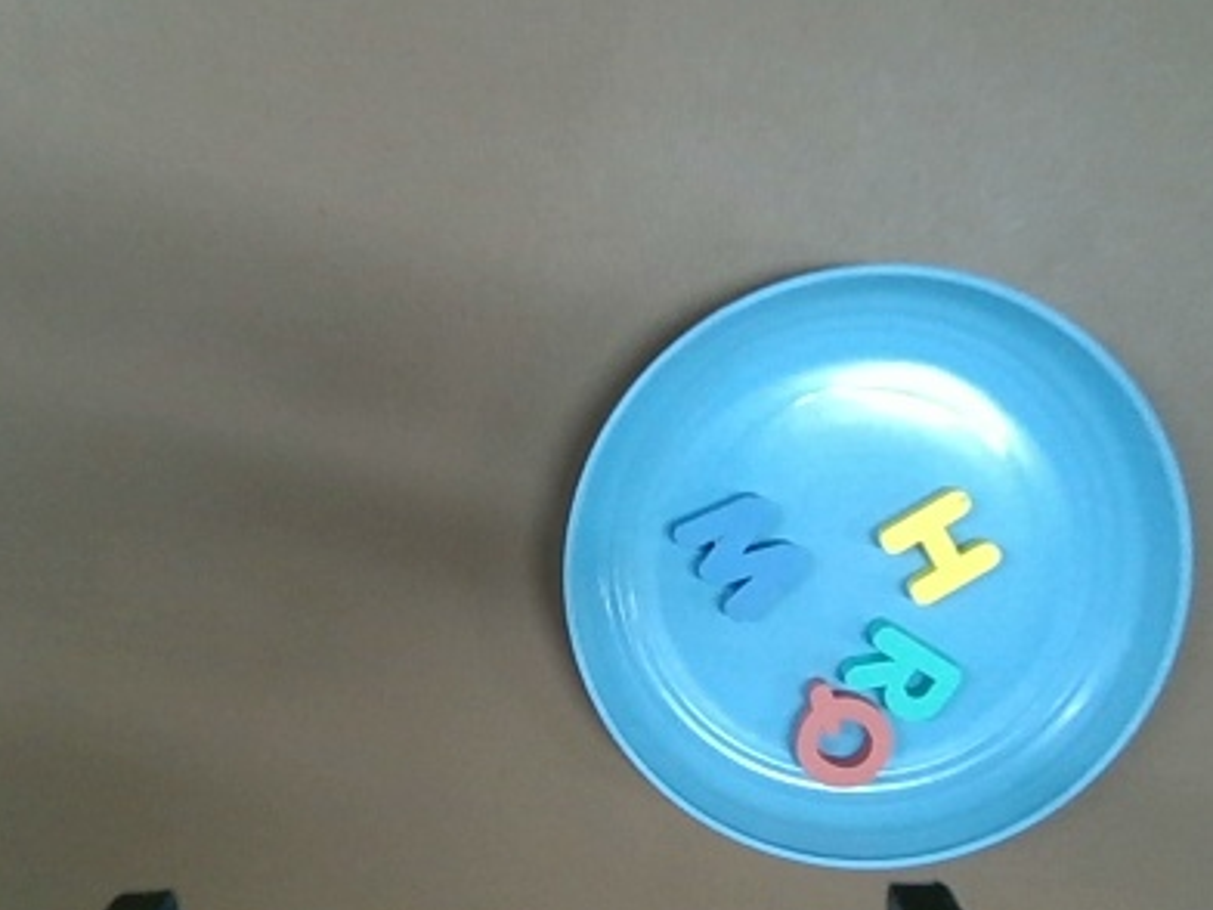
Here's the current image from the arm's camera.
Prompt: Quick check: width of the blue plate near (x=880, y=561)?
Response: I'd estimate 7.7 inches.

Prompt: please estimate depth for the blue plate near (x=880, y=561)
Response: Close to 15.5 inches.

